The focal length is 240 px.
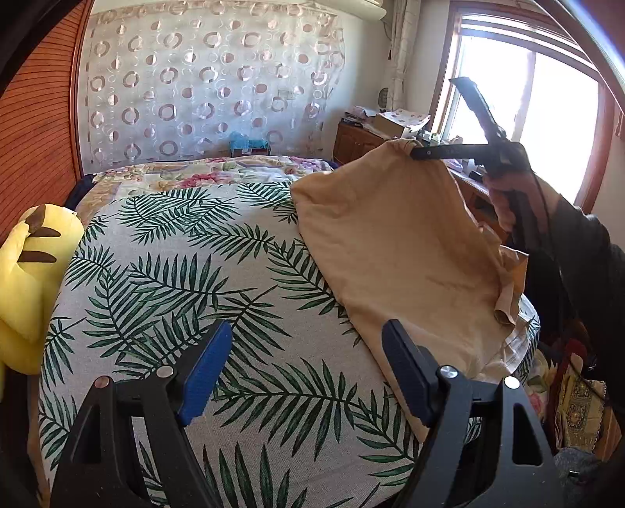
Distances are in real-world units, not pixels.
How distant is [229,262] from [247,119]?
195.4 centimetres

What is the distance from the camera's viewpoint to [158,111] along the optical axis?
1.346m

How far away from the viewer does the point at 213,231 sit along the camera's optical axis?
28.7cm

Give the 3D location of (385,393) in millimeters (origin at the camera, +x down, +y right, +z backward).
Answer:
(104, 63, -166)

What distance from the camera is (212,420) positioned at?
12.9 centimetres

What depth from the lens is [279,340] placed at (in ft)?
0.626

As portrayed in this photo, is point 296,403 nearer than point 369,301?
Yes

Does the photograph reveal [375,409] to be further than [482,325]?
No

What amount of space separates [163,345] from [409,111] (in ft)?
7.657

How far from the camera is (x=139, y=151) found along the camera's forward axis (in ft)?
4.824

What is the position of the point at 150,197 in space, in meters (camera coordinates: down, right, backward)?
(-0.110, -0.260, -0.336)

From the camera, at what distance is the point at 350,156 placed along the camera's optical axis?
2.037 m

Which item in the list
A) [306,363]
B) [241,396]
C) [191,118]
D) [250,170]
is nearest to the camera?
[241,396]

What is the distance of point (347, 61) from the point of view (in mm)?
1632

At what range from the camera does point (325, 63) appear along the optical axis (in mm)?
1590

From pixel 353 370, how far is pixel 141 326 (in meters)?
0.184

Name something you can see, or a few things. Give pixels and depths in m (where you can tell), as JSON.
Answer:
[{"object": "yellow plush toy", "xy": [27, 266]}, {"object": "leaf-print sheet", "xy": [187, 281], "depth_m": 0.218}, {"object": "wooden wardrobe", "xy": [31, 117]}, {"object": "beige garment", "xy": [395, 250], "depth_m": 0.285}, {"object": "floral quilt", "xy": [203, 172], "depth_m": 1.078}, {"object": "window", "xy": [547, 117]}]

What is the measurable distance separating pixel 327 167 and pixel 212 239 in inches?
51.73
